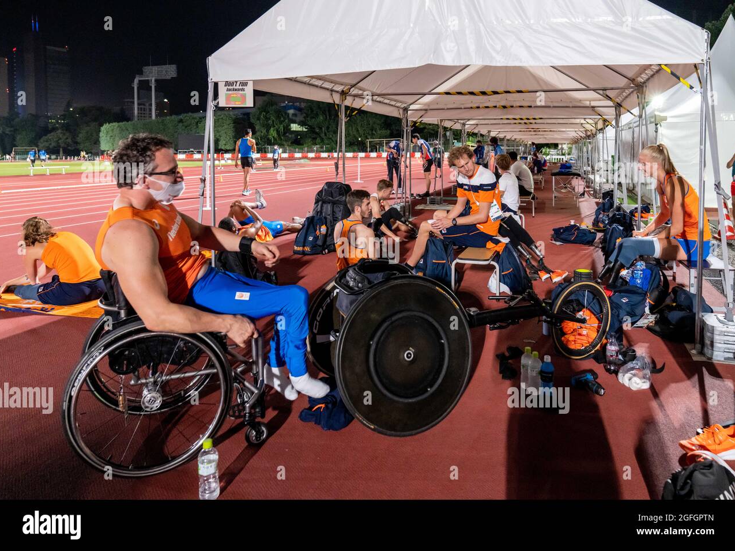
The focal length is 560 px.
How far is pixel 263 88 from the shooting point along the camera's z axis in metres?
6.72

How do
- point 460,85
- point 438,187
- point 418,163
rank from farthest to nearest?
point 418,163 → point 438,187 → point 460,85

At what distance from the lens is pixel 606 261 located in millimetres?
5637

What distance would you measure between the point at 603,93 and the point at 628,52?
6.79 metres

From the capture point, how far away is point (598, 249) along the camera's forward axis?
967 cm

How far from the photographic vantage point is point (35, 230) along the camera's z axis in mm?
5286

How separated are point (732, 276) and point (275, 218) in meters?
10.5

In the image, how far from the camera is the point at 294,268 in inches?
310

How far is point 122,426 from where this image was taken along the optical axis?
3373 millimetres

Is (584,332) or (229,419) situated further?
(584,332)

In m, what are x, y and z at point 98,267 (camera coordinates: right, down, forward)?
(-2.72, -0.08, 5.65)

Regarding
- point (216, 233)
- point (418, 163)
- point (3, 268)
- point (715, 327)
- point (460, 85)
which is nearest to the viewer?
point (216, 233)

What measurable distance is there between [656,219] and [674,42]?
89.3 inches

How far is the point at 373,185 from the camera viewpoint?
22047mm

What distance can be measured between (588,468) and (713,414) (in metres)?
1.21

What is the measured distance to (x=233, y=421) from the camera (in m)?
3.52

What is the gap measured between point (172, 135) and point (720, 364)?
244 ft

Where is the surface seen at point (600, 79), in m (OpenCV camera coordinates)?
(3.94, -3.32, 9.42)

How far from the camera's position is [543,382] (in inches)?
152

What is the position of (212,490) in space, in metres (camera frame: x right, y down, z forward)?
(-0.74, 1.03, 2.67)

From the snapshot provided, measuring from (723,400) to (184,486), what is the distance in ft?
11.2

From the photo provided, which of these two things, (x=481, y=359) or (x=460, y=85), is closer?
(x=481, y=359)

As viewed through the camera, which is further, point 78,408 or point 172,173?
point 78,408
